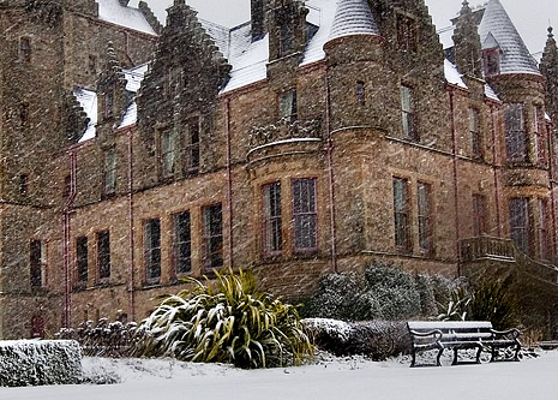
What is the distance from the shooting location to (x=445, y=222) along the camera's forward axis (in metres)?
31.8

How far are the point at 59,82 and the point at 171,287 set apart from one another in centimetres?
1235

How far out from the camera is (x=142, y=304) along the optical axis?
117 ft

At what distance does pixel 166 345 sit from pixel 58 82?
88.0 feet

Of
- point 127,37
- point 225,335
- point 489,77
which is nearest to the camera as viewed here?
point 225,335

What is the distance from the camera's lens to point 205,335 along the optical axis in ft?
54.0

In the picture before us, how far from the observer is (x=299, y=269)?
29.7m

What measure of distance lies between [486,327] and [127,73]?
26.1 m

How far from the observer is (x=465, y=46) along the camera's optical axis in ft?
114

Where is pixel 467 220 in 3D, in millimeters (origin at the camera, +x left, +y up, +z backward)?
(-6257, -676, -32875)

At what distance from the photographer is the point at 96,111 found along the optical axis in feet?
132

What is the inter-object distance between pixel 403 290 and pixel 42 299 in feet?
59.0

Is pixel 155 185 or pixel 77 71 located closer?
pixel 155 185

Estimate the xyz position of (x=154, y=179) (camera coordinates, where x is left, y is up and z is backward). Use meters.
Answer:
(4.65, 0.76, -35.97)

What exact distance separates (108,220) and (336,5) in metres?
12.7

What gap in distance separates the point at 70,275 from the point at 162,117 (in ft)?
27.4

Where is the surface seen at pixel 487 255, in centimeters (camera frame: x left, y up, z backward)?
(-661, -175, -3140)

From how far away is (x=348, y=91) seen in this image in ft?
97.5

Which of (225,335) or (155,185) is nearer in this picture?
(225,335)

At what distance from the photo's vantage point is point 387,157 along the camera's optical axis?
29.9 m

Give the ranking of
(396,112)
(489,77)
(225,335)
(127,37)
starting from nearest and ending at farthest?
1. (225,335)
2. (396,112)
3. (489,77)
4. (127,37)

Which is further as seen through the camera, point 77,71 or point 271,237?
point 77,71

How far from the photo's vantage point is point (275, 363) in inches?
666
